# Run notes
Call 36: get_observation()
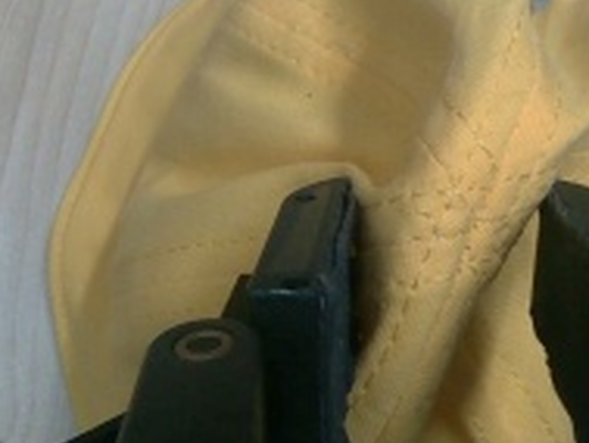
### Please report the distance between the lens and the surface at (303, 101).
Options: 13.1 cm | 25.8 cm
13.1 cm

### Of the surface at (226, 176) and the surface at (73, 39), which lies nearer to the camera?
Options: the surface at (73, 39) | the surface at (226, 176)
the surface at (226, 176)

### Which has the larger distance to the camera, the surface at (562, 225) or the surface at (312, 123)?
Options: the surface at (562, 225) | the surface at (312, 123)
the surface at (312, 123)

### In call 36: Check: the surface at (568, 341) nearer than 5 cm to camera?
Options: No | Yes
No

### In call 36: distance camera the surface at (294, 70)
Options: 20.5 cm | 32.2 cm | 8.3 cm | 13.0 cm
13.0 cm

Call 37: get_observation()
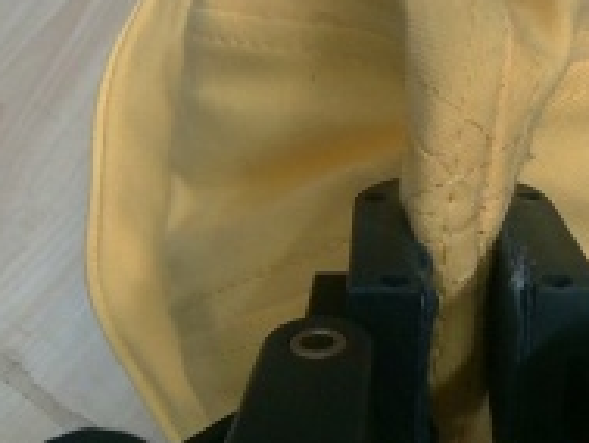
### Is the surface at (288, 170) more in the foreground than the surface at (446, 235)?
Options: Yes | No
No

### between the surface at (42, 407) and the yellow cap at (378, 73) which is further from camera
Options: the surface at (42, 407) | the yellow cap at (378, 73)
the surface at (42, 407)

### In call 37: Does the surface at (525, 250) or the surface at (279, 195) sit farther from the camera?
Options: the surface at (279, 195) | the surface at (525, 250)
the surface at (279, 195)

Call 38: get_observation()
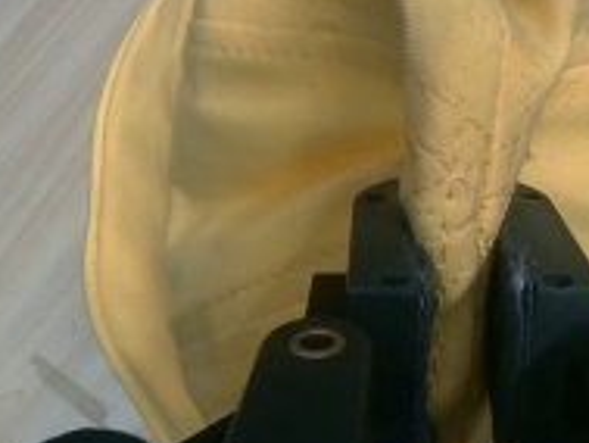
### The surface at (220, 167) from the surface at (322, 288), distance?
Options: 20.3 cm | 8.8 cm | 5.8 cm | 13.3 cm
5.8 cm

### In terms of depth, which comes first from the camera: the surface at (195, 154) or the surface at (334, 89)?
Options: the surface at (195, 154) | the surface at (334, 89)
the surface at (334, 89)

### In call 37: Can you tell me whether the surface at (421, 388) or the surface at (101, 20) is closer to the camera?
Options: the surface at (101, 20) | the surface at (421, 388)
the surface at (421, 388)

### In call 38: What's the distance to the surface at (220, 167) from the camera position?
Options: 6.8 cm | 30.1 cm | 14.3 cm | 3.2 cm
14.3 cm

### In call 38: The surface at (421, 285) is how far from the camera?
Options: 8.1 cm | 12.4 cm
8.1 cm

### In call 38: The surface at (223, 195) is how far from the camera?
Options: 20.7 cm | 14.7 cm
14.7 cm

